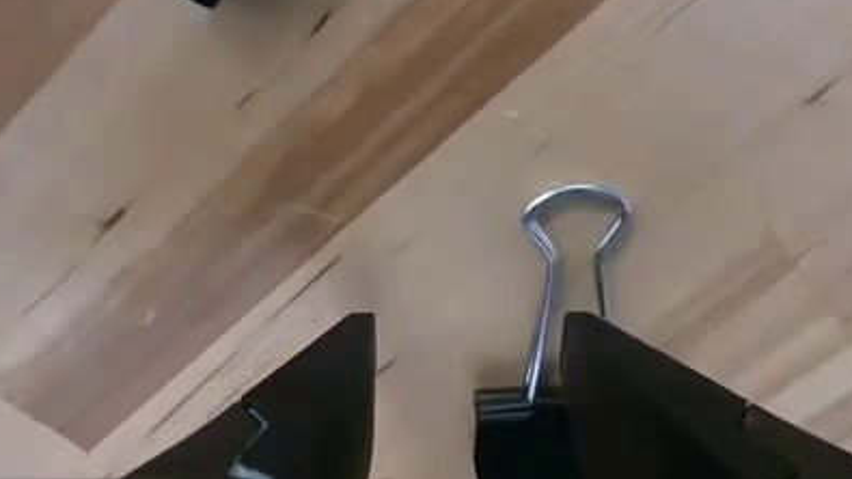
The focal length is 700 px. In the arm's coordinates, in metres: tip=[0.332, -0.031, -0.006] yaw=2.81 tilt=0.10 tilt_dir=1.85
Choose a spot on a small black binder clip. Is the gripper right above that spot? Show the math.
Small black binder clip: pixel (512, 452)
Going straight down, the gripper lands at: (476, 321)
Error right in the image ≈ 0.005 m
Error up in the image ≈ -0.021 m
Image right, in the arm's axes = (cos(yaw), sin(yaw)) = (cos(2.81), sin(2.81)) = (-0.946, 0.326)
Image up, in the arm's axes = (-sin(yaw), cos(yaw)) = (-0.326, -0.946)
Move = error right × image right + error up × image up = 0.005 × (-0.946, 0.326) + (-0.021) × (-0.326, -0.946) = (0.002, 0.021) m
New position = tip + move = (0.332, -0.031) + (0.002, 0.021) = (0.334, -0.010) m
Distance to move = √(0.002² + 0.021²) = 0.021 m
Lined up (within 0.02 m)? 0.021 ≥ 0.02, so no
